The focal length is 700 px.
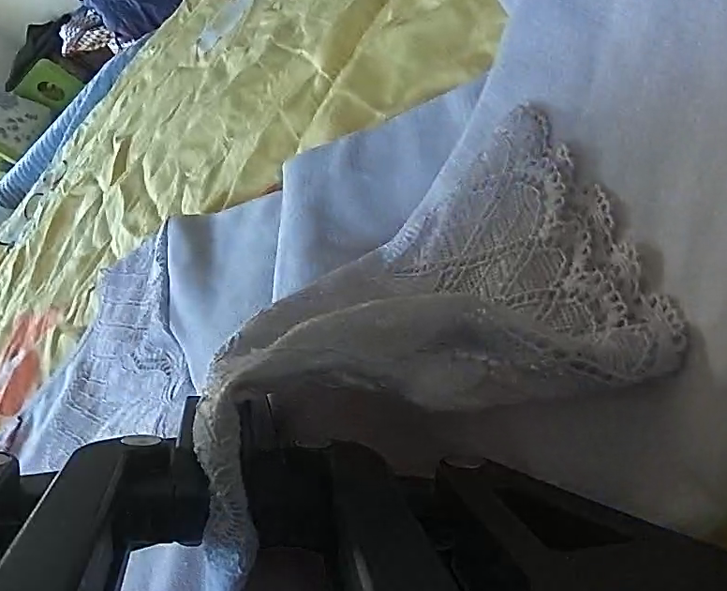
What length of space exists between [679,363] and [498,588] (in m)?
0.049

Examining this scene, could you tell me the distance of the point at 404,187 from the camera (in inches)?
7.07

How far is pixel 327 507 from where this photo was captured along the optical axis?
8.8 cm

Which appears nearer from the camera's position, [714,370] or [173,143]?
[714,370]

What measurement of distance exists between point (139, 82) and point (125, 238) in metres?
0.266

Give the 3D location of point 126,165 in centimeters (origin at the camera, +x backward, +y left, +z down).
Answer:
(-43.8, 15.6, -8.6)

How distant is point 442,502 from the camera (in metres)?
0.087

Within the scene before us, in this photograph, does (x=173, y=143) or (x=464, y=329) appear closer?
(x=464, y=329)

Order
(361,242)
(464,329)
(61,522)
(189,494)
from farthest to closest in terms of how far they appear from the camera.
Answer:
1. (361,242)
2. (464,329)
3. (189,494)
4. (61,522)

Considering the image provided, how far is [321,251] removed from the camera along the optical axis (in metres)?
0.182

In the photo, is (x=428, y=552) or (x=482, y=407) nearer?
(x=428, y=552)

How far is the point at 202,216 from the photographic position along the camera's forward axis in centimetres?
26.1

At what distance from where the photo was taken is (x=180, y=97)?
16.90 inches

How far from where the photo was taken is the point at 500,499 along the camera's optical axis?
0.283 ft

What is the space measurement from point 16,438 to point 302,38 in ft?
0.766

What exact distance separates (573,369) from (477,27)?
13.4 centimetres

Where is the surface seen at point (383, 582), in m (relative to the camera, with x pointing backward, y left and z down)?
(-0.065, -0.003, 0.028)

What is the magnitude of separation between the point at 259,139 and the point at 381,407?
0.189 m

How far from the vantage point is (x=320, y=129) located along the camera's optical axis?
23.7cm

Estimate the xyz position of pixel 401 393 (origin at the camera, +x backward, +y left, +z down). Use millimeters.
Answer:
(-114, -6, 16)

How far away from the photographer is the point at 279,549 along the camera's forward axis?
0.093 meters

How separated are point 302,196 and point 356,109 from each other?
0.156ft

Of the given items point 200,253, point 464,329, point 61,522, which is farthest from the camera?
point 200,253
